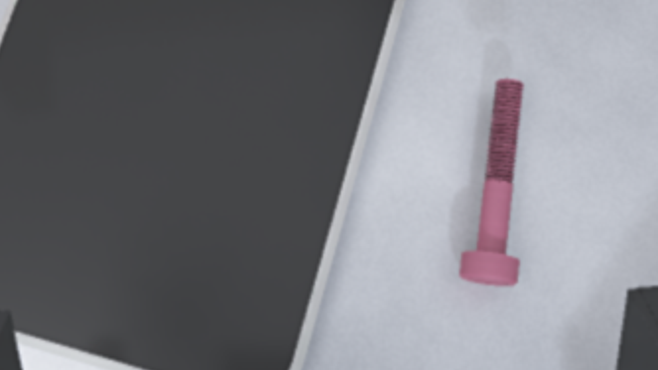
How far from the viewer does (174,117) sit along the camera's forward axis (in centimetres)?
18.9

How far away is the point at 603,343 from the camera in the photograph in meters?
0.194

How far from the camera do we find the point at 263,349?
0.182 meters

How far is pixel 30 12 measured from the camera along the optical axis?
192 mm

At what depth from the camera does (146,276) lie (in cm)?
18.3

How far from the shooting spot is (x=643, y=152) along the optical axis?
0.663ft

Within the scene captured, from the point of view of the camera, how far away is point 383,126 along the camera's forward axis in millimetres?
200

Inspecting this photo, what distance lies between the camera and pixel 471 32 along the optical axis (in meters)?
0.205
